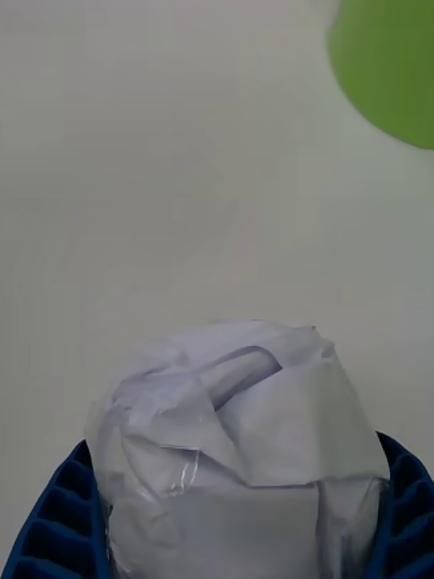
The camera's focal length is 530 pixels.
- Compare the depth of the trash at [236, 495] and the surface at [168, 95]; which is closer to the camera?
- Of the surface at [168, 95] and the trash at [236, 495], the one nearer the lens is the trash at [236, 495].
- Find the depth of the surface at [1, 434]. Round it.
- The distance from the camera to the surface at [1, 434] comes out to 27cm.
- What is the distance between the surface at [168, 95] and the trash at [236, 495], measured point to point? Round it.
- The Euclidean distance from the surface at [168, 95] to the trash at [236, 495] measures 30cm.
- Give me the depth of the surface at [45, 112]. Round it.
- The range from the camera to the surface at [45, 112] is 33cm.
- Now determine: the surface at [254, 28] or the surface at [326, 257], which is farther from the camera?
- Out of the surface at [254, 28] and the surface at [326, 257], the one further from the camera is the surface at [254, 28].
- Quick one: depth of the surface at [32, 563]? Round it.
- The distance between the lens and the surface at [32, 563] is 9cm.
- Depth reading at the surface at [36, 305]? Round it.
- The surface at [36, 305] lies at roughly 30cm from the camera.
